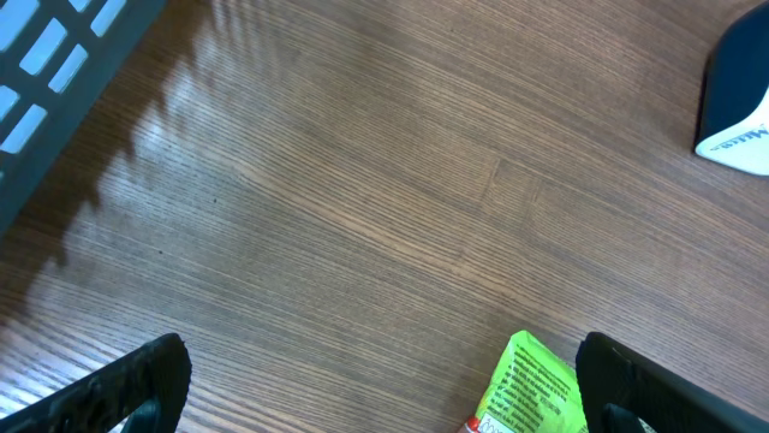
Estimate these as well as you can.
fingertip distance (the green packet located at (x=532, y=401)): 0.204 meters.
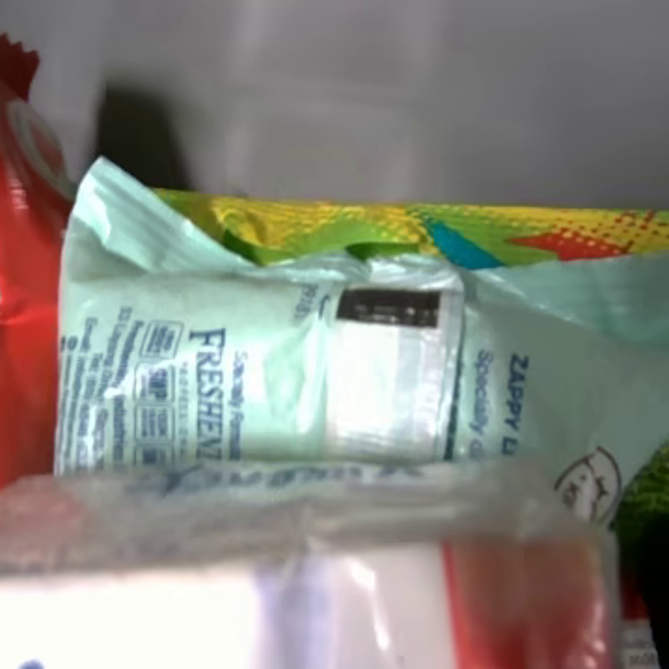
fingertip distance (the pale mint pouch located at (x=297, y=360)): 0.038 meters.
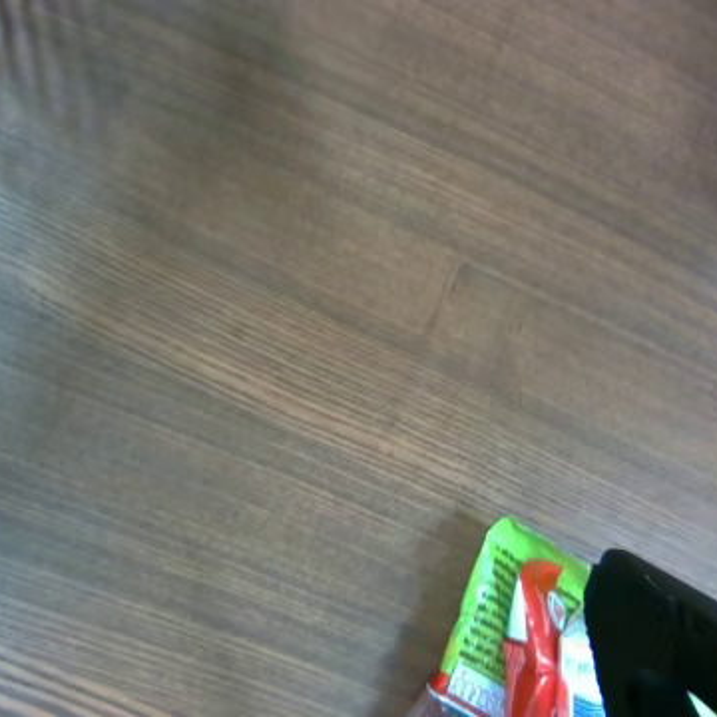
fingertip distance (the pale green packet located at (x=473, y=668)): 0.192 meters.
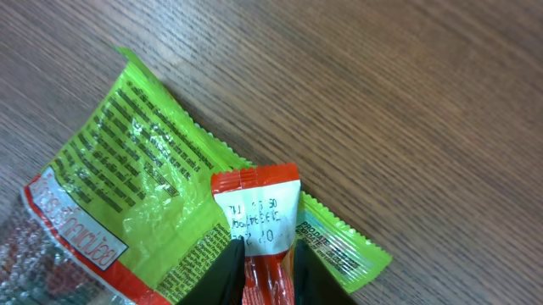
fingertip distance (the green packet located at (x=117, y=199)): 0.066 meters.
